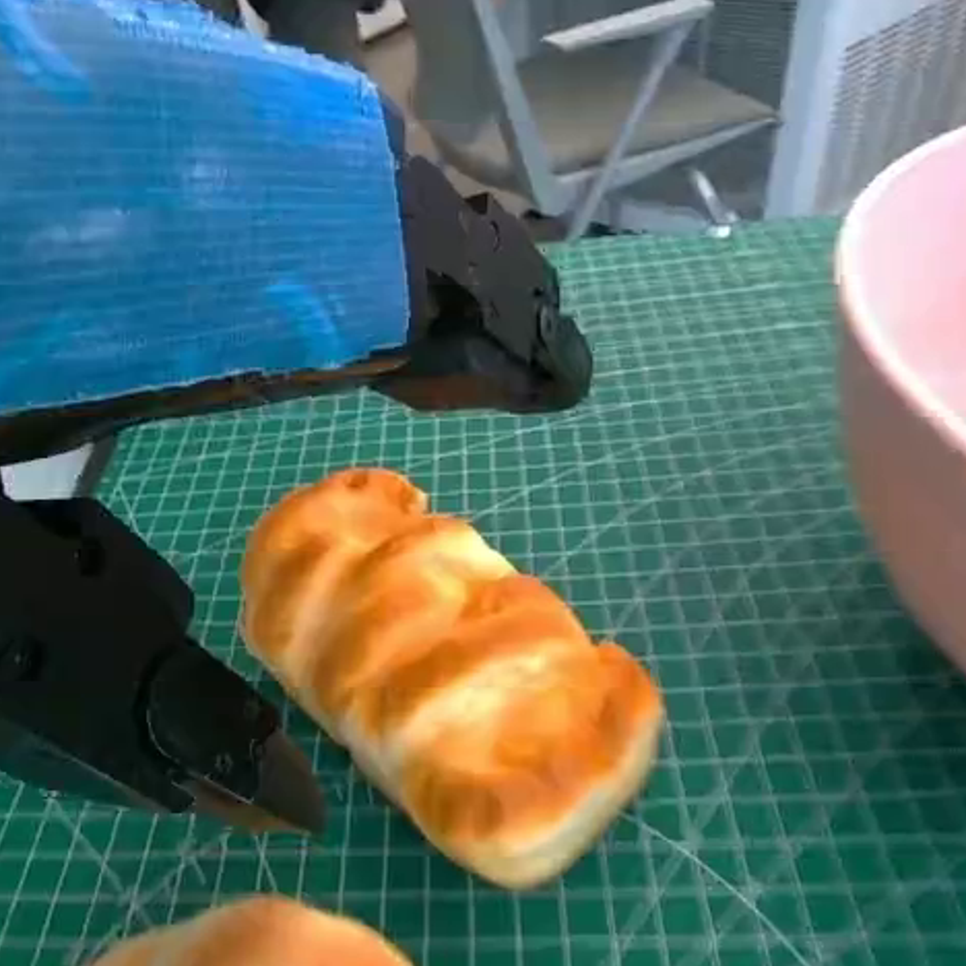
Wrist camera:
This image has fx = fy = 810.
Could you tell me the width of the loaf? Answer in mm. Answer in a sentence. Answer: Measured across, the loaf comes to 54 mm.
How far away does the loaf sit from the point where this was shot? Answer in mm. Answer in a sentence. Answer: From where the picture was taken, the loaf is about 164 mm away.
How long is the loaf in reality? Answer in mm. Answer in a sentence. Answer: Measured end to end, the loaf is approximately 105 mm.
